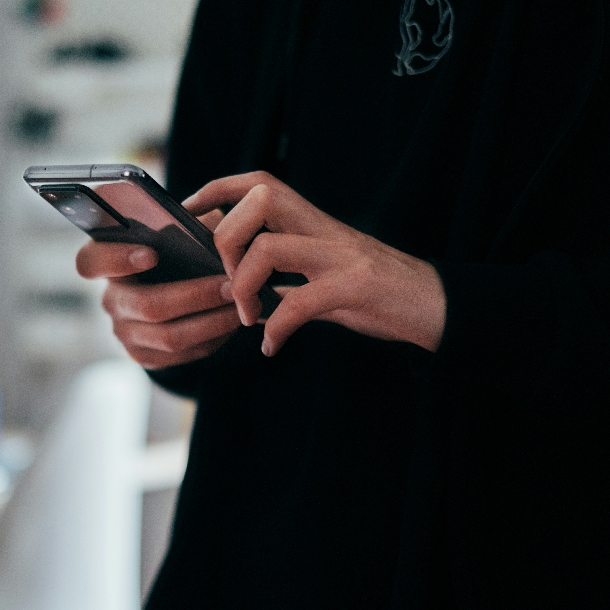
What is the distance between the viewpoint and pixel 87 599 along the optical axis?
0.95m

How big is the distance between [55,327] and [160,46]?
5.81 feet

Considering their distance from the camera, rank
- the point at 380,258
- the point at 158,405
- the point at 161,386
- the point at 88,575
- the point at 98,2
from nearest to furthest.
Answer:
the point at 380,258, the point at 161,386, the point at 88,575, the point at 158,405, the point at 98,2

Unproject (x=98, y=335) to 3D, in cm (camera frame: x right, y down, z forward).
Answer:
(-129, 19, 271)

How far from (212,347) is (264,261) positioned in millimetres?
236

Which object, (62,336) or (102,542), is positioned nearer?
(102,542)

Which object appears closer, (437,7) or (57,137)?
(437,7)

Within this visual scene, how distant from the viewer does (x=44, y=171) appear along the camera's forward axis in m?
0.33

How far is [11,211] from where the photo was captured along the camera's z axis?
8.20 feet

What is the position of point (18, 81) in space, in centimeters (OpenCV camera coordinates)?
(-161, -125, 244)

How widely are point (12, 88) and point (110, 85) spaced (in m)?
0.52

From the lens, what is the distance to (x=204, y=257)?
405mm

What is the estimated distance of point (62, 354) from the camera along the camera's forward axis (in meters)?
2.70

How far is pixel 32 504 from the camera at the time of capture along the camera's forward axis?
114cm

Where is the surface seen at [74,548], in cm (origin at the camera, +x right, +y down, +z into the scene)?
(-55, 58, 103)

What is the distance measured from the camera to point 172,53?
8.14ft

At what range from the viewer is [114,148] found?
2.53 meters

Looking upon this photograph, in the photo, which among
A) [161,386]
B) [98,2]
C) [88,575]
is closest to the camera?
[161,386]

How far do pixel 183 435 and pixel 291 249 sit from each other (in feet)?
4.95

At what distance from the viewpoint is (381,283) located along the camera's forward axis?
0.33 metres

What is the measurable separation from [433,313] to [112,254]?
30 centimetres

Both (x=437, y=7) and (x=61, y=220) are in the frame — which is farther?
(x=61, y=220)

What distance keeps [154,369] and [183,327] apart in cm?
17
